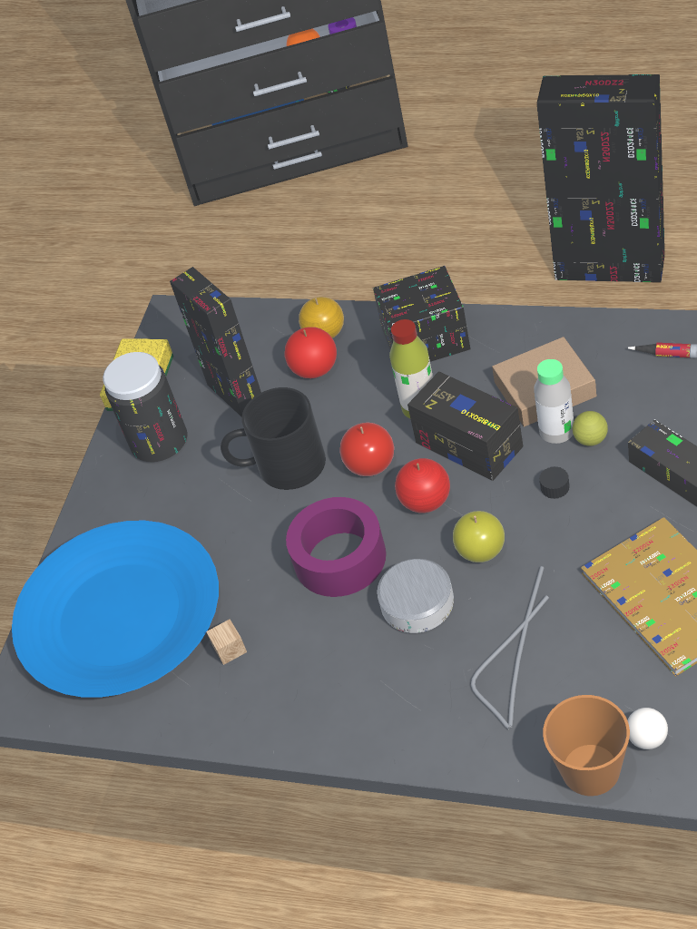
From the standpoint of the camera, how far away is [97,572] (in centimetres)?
186.4

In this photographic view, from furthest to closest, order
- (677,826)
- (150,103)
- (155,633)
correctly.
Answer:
(150,103) > (155,633) > (677,826)

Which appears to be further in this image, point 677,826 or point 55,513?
point 55,513

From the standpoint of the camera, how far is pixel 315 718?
1679 millimetres

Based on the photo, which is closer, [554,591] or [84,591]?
[554,591]

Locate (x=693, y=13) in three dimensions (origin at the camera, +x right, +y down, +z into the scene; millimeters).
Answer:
(885, -1158, 3894)

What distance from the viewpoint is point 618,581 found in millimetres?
1709

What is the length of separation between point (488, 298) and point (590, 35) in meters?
0.972

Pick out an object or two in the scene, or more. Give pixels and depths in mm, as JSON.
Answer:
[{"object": "can", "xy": [416, 595], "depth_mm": 1718}]

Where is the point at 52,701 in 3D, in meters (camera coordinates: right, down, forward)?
(-0.343, 0.275, 1.757)

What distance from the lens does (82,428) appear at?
3324 mm

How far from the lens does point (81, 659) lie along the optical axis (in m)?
1.784

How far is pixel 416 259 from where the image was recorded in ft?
11.422

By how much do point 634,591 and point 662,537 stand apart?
0.269 feet

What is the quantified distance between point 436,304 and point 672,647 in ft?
1.842

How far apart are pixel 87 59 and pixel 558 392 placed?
9.327 feet

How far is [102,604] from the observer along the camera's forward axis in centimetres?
183.1

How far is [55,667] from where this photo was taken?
177.2cm
